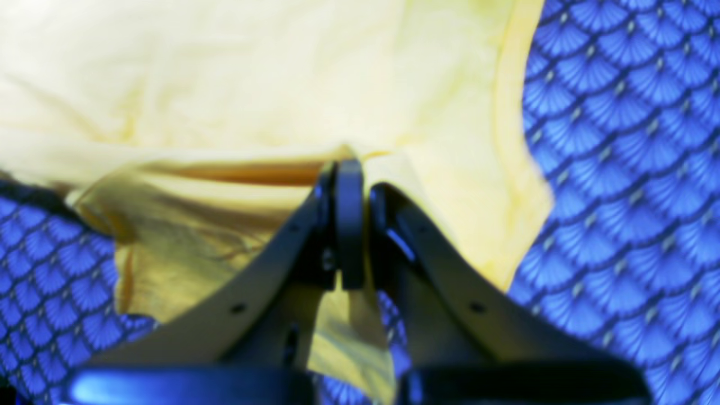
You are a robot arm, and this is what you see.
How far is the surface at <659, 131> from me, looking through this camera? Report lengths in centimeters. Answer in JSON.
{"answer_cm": 18}
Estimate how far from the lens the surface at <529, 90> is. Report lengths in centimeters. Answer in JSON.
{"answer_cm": 20}
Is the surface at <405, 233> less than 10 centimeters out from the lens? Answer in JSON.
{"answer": true}
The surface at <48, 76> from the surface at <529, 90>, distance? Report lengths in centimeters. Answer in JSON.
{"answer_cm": 37}
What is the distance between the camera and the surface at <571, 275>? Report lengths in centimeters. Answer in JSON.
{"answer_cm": 18}
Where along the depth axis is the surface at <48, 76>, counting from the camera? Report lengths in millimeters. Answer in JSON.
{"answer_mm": 245}
